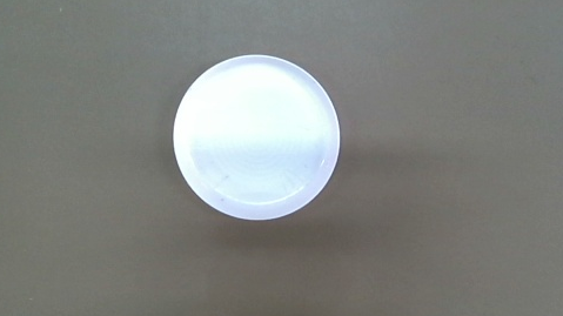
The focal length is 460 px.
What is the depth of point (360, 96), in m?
0.510
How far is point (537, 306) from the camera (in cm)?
56.6
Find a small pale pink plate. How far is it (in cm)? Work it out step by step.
Position in the image: (255, 136)
Edges: (173, 138), (340, 138)
Size in pixels = 340 - 173 = 167 px
True size ≈ 18.3 cm
Depth = focal length * true size / size in pixels = 460 * 18.3 / 167 = 50.4 cm
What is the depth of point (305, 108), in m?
0.502
